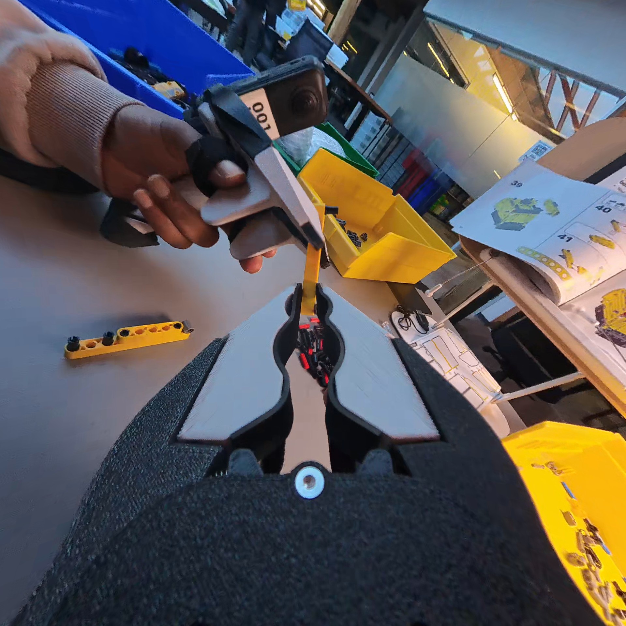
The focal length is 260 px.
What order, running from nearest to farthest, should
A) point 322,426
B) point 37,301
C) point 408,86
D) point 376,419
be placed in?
point 376,419
point 37,301
point 322,426
point 408,86

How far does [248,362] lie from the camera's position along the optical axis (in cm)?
8.5

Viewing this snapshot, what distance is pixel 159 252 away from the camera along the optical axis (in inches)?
9.62

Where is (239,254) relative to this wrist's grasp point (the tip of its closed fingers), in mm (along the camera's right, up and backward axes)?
(-53, 27, -35)

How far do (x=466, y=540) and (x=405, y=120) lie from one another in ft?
20.090

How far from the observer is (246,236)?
19.2cm

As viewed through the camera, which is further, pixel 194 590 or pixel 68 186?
pixel 68 186

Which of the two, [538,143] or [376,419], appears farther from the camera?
[538,143]

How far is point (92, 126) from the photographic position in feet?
0.596

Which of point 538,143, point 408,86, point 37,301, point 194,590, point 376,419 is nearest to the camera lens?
point 194,590

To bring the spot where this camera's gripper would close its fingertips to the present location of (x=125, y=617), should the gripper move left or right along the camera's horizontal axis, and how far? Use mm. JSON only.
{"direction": "left", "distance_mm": 26}

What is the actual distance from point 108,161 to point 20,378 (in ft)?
0.511

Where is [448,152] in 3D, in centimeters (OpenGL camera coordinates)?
(212.7, 252.2, -412.4)

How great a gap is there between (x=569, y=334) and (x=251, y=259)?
340 mm

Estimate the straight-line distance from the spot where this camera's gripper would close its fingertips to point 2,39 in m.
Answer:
0.255

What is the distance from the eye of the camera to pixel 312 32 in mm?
3013

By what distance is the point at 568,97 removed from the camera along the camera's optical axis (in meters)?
3.160

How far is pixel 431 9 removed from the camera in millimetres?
4462

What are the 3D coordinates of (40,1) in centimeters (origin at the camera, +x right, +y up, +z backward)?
(-32.3, 37.0, -31.2)

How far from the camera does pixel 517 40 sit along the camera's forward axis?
11.201ft

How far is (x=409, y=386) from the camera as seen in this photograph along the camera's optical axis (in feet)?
0.253

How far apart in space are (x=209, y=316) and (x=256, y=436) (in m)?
0.184

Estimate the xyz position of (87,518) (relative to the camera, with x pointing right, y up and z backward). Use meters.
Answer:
(-0.043, -0.039, -0.050)

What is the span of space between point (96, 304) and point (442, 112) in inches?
221.41

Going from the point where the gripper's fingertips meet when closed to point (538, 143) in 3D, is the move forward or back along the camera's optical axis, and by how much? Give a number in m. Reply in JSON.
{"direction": "forward", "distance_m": 3.096}

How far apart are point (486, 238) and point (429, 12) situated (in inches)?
265.58

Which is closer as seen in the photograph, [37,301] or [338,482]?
[338,482]
